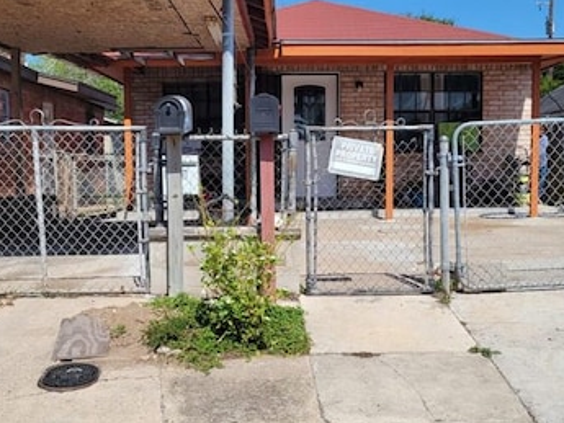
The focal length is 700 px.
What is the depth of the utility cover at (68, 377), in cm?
433.4
